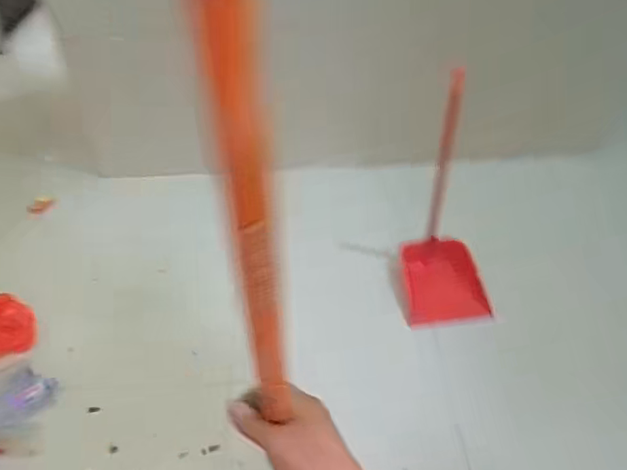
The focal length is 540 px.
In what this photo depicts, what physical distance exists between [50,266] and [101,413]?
0.639m

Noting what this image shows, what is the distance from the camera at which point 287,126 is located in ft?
5.235

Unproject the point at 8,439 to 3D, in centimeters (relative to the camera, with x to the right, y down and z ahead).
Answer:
(-79.5, 53.4, 134.4)

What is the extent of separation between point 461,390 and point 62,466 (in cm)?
103.2

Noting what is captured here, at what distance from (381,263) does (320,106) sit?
1.636 ft

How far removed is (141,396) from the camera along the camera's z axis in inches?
55.22

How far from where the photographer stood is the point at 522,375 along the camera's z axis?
1.431m

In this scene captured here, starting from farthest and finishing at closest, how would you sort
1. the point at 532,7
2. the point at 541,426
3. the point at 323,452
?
the point at 541,426 → the point at 532,7 → the point at 323,452

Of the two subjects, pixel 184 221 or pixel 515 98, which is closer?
pixel 515 98

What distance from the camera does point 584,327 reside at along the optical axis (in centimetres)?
136.4

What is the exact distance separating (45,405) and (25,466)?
154 mm

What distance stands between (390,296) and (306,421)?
118.8cm

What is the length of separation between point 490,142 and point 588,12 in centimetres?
35.4

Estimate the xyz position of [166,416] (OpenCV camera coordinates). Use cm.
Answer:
(-38.3, 47.3, 137.4)

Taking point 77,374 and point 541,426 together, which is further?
point 77,374

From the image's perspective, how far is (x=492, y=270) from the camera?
1562mm

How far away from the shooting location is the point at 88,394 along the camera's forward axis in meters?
1.418

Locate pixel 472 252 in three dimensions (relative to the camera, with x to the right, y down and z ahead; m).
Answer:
(0.462, 0.051, 1.599)

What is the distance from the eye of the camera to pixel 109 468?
1.301 m

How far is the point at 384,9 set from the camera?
145.1cm

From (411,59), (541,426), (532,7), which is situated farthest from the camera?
(411,59)

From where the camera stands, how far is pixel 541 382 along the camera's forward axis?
1.378 meters
